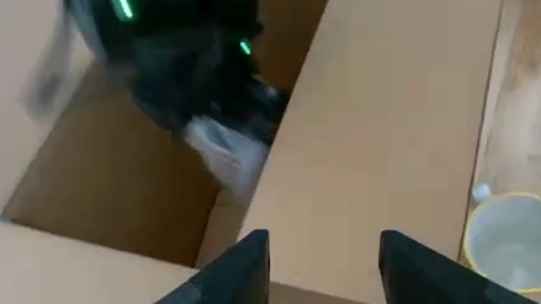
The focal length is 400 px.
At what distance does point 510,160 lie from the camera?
1.481ft

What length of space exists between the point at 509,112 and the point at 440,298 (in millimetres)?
498

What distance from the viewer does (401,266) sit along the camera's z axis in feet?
0.283

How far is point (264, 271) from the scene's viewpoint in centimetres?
8.9

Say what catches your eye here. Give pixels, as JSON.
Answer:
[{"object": "mug", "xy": [520, 243]}]

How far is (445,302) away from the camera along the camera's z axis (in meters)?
0.067

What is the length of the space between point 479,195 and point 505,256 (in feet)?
0.250

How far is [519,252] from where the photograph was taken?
395 mm

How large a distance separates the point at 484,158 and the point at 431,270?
45.3 cm

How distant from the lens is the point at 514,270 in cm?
39.0

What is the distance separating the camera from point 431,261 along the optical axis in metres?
0.080

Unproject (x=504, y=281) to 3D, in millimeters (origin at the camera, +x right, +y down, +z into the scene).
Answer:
(242, 133, 389)

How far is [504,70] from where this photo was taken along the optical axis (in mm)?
515

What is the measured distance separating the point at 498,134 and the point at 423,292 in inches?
18.60

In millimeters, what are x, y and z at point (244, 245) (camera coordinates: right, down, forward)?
(-6, 22, 92)
